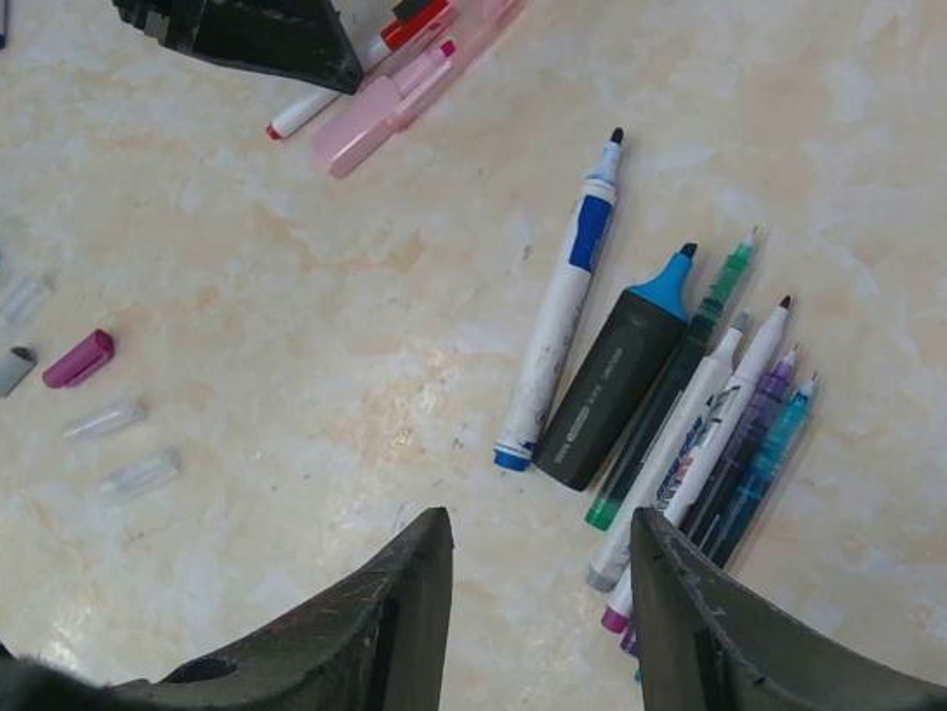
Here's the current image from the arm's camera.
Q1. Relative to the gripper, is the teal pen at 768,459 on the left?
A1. No

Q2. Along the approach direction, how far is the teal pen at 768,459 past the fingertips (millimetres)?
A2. 76

